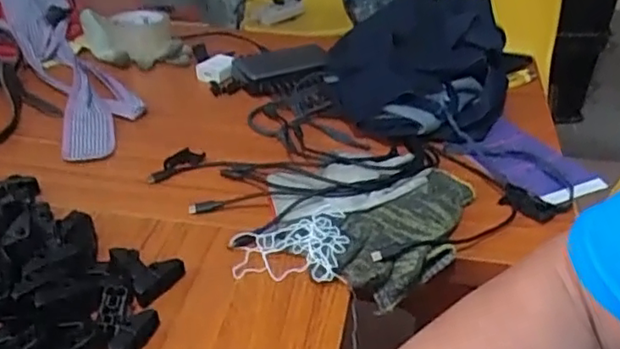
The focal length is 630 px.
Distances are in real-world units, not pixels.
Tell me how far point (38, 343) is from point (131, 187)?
0.725 ft

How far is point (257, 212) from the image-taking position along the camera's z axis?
23.55 inches

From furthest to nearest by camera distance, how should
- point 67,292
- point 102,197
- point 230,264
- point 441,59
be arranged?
point 441,59, point 102,197, point 230,264, point 67,292

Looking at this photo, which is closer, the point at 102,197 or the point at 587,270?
the point at 587,270

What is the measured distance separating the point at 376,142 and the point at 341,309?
0.26 metres

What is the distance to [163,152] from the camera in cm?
67.6

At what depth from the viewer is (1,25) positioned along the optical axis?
869 mm

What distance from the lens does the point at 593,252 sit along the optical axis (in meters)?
0.33

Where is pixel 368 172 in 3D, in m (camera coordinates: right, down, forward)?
(0.056, -0.002, 0.606)

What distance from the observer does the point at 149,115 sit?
2.432 feet

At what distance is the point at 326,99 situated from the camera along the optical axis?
2.540ft

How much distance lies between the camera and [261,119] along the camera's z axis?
2.467ft

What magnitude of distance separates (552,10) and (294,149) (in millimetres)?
1372

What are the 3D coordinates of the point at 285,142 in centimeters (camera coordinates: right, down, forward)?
(-2.8, -3.6, 71.8)

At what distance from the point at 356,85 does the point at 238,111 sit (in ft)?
0.48

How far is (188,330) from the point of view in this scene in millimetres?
473

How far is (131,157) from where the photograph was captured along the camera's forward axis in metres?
0.67

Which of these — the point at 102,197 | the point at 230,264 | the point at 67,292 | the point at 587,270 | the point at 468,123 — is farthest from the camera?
the point at 468,123

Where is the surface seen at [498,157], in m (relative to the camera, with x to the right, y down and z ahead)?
(0.208, -0.019, 0.694)

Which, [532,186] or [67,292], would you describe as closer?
[67,292]

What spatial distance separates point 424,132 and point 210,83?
0.29 meters

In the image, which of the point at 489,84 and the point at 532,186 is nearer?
the point at 532,186

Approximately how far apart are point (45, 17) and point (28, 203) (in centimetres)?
43.7
